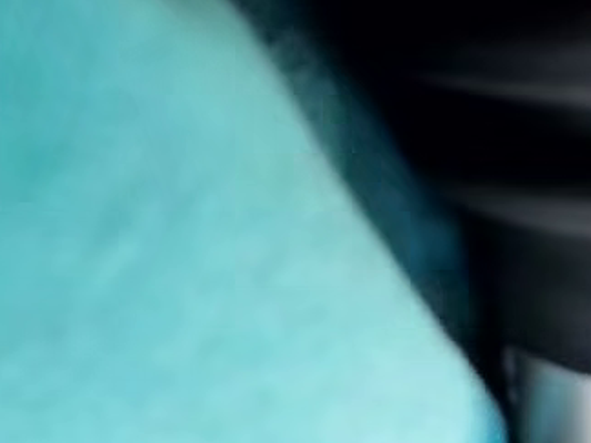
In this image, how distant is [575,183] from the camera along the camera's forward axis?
0.232 feet

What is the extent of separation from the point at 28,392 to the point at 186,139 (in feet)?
0.09

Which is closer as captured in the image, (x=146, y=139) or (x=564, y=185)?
(x=146, y=139)

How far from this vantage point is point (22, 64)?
0.147 ft

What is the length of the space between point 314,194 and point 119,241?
22 millimetres

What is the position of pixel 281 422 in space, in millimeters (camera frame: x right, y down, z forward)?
(-2, 23, 66)

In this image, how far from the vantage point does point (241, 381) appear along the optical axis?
6.5 cm

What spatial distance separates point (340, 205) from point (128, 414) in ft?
0.11

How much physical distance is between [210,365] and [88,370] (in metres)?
0.01

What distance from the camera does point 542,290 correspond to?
64mm

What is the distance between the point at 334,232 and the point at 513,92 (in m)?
0.03

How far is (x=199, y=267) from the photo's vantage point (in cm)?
5.6

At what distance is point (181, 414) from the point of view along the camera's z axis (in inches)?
2.35

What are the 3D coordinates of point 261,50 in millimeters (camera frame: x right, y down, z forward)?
(-4, -19, 62)

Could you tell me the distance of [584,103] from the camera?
0.07 m

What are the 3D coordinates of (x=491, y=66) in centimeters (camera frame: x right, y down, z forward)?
(2.3, -1.8, 6.9)

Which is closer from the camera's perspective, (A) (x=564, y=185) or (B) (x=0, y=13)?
(B) (x=0, y=13)

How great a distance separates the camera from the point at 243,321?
0.06 meters

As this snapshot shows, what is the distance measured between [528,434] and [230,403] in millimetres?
37

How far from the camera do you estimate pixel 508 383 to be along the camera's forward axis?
77 millimetres
